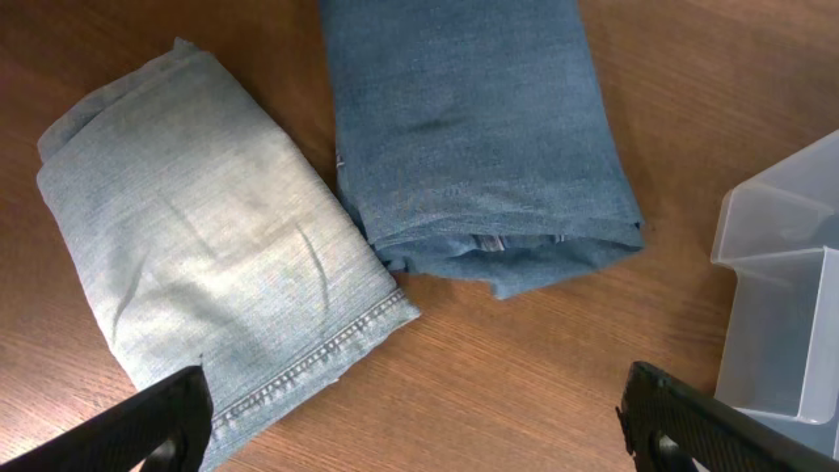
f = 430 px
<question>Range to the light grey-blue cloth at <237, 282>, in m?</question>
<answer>0.266 m</answer>
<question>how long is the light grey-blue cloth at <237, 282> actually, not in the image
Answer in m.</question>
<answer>0.241 m</answer>
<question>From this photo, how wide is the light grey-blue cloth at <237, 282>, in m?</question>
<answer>0.159 m</answer>
